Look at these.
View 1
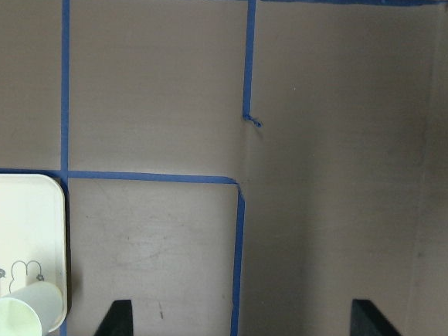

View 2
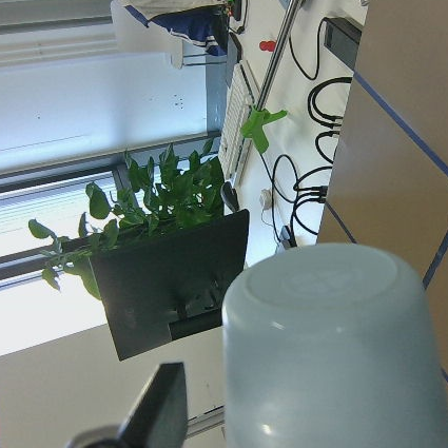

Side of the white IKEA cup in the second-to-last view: left.
